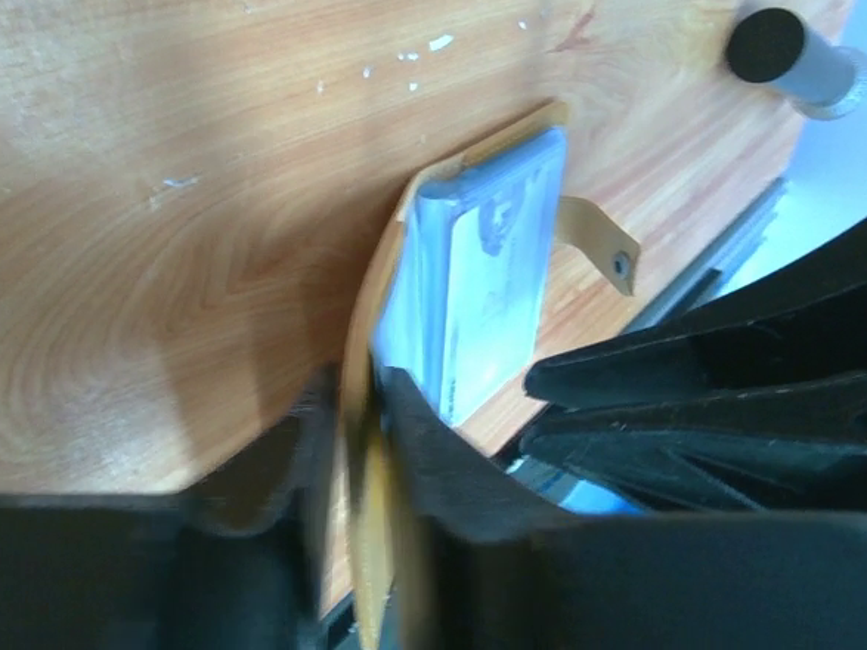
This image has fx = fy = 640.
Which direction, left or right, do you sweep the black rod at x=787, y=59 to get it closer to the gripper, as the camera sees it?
left

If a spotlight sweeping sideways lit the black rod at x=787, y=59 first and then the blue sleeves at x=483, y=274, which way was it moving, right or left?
left

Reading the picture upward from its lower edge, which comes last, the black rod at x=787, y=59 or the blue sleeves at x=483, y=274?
the black rod

